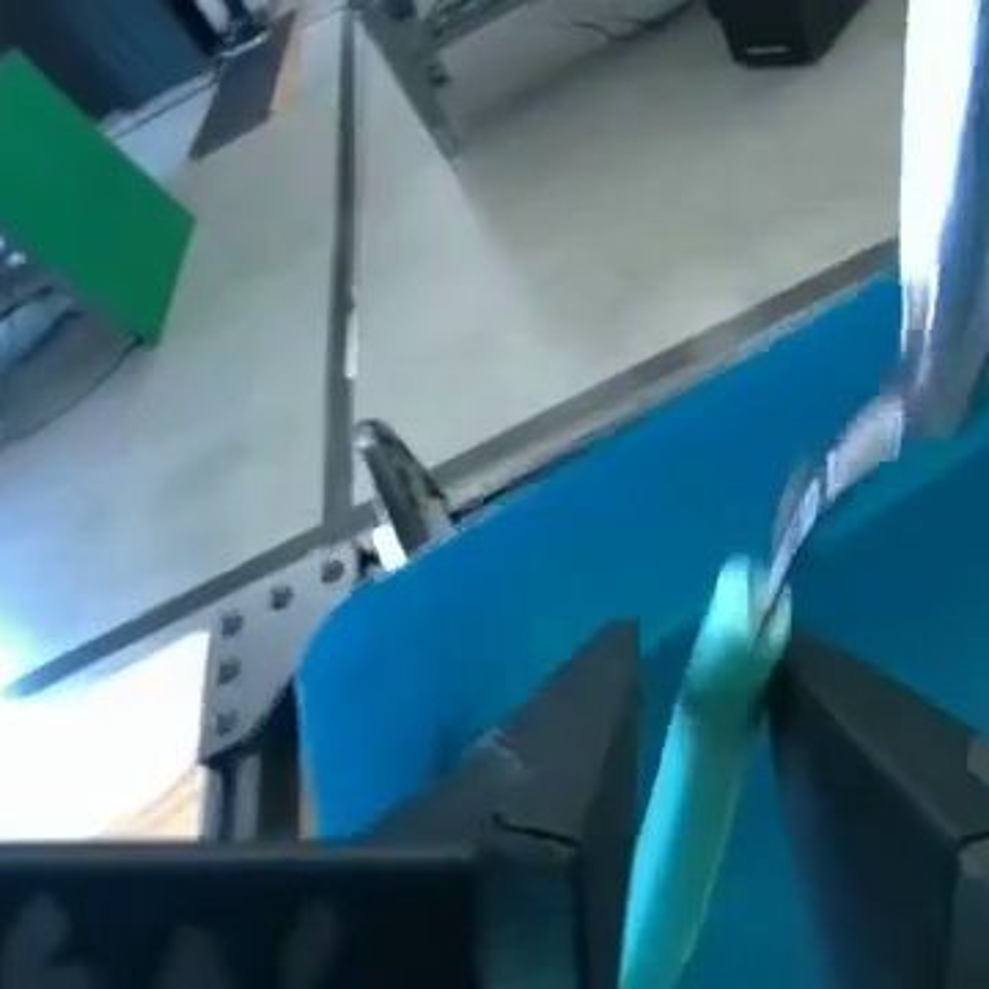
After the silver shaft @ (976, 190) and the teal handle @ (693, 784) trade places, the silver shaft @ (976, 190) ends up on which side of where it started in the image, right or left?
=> Left.
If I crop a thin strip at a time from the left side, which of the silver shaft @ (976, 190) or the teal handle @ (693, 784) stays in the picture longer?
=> The silver shaft.
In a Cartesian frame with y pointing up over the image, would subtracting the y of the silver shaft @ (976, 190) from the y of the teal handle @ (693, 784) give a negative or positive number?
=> Negative.
